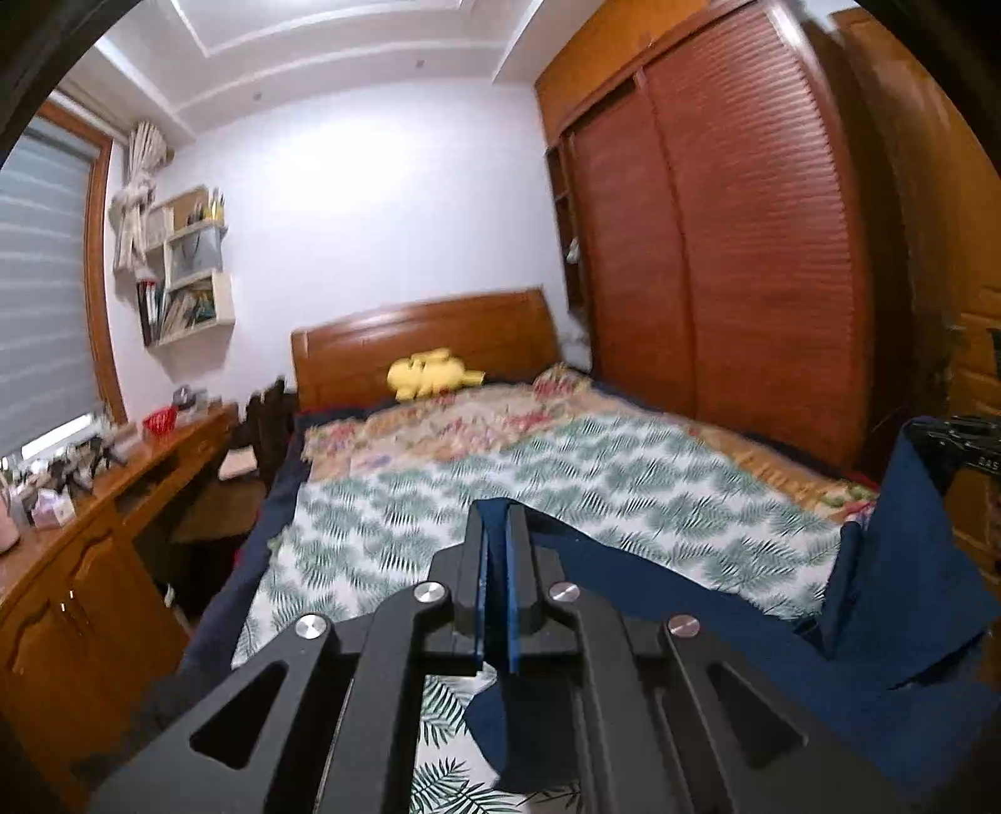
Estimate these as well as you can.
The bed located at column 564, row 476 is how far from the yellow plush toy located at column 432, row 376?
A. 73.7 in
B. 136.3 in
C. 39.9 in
C
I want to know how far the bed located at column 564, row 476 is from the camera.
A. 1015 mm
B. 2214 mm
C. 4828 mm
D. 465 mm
A
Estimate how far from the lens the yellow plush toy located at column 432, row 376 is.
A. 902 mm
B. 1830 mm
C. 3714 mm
B
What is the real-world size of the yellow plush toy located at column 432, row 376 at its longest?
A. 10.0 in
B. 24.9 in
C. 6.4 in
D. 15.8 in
D
